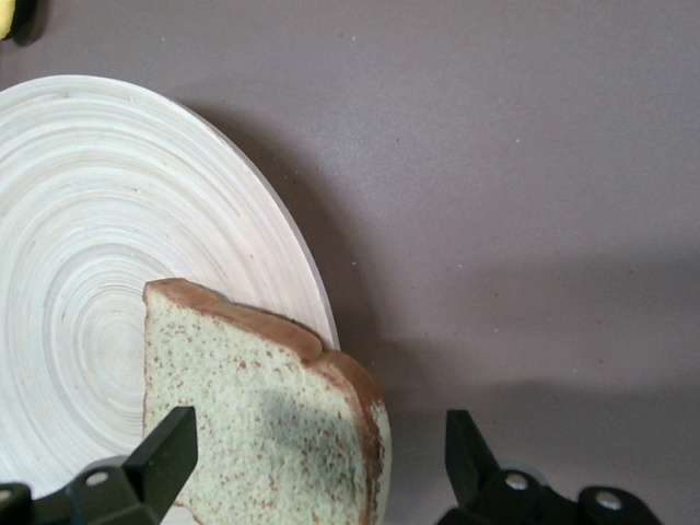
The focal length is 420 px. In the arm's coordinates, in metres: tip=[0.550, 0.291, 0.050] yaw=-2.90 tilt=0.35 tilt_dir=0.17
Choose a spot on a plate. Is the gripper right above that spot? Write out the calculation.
Plate: pixel (100, 252)
Where the gripper would land: (325, 418)
Gap right in the picture ≈ -0.145 m
Gap up in the picture ≈ 0.062 m
Picture right, in the arm's axes = (cos(yaw), sin(yaw)) = (cos(-2.90), sin(-2.90)) = (-0.971, -0.239)
Picture up, in the arm's axes = (-sin(yaw), cos(yaw)) = (0.239, -0.971)
Move = gap right × picture right + gap up × picture up = -0.145 × (-0.971, -0.239) + 0.062 × (0.239, -0.971) = (0.156, -0.026) m
Target = tip + move = (0.550, 0.291) + (0.156, -0.026) = (0.706, 0.265) m
Length of the move = √(0.156² + (-0.026)²) = 0.158 m
Lined up (within 0.02 m)? 0.158 ≥ 0.02, so no
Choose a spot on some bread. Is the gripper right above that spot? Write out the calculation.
Bread: pixel (264, 428)
Where the gripper would land: (325, 418)
Gap right in the picture ≈ -0.027 m
Gap up in the picture ≈ -0.009 m
Picture right, in the arm's axes = (cos(yaw), sin(yaw)) = (cos(-2.90), sin(-2.90)) = (-0.971, -0.239)
Picture up, in the arm's axes = (-sin(yaw), cos(yaw)) = (0.239, -0.971)
Move = gap right × picture right + gap up × picture up = -0.027 × (-0.971, -0.239) + (-0.009) × (0.239, -0.971) = (0.024, 0.015) m
Target = tip + move = (0.550, 0.291) + (0.024, 0.015) = (0.574, 0.306) m
Length of the move = √(0.024² + 0.015²) = 0.028 m
Lined up (within 0.02 m)? 0.028 ≥ 0.02, so no
